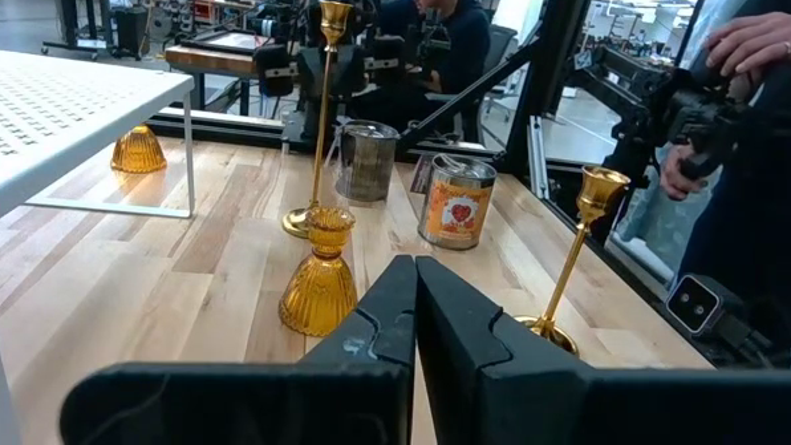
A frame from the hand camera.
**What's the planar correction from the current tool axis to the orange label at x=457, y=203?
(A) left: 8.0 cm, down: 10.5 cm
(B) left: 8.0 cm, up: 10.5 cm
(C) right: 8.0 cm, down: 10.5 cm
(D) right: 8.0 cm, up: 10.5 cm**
C

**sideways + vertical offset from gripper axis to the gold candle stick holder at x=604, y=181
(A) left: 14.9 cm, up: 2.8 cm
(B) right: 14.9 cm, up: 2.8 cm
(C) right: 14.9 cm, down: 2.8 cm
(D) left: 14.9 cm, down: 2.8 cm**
C

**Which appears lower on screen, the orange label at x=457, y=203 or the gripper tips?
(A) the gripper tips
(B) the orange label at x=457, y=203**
A

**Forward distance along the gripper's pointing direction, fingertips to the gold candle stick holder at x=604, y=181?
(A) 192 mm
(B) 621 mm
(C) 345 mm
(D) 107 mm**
A

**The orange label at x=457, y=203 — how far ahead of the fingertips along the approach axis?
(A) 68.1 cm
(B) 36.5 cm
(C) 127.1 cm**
B

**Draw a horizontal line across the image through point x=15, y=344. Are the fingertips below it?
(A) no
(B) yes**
A

